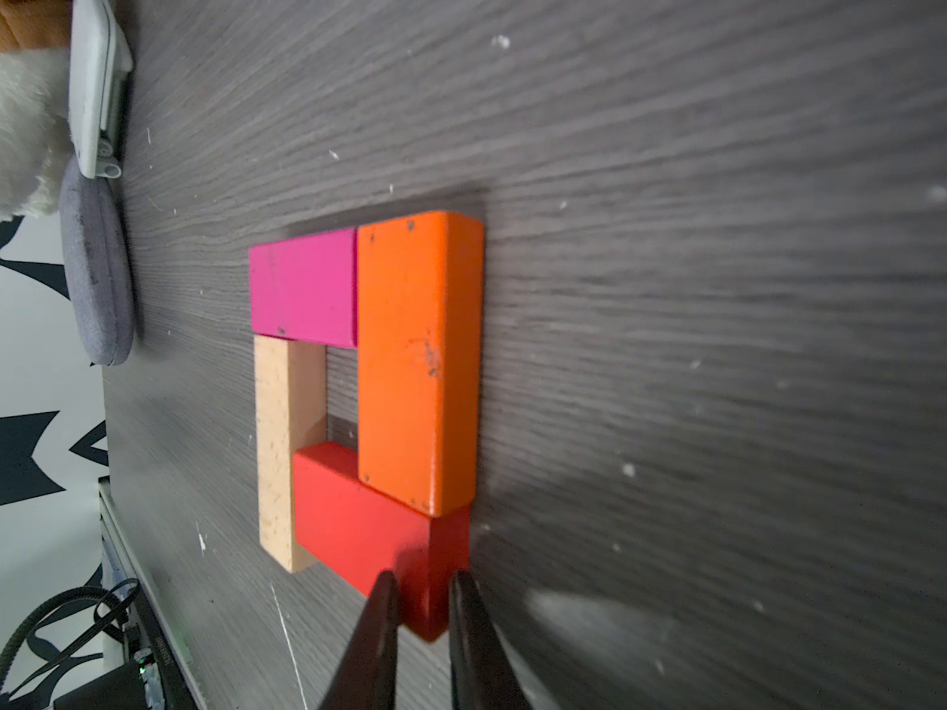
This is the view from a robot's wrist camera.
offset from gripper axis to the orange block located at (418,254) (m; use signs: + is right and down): [-0.004, -0.069]
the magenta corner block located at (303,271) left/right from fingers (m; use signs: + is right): -0.038
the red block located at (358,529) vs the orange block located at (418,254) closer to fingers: red block
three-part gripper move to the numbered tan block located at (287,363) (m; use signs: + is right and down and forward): [-0.047, -0.030, 0.050]
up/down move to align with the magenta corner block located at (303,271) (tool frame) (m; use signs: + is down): -0.058
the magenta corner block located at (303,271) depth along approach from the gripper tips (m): 0.050
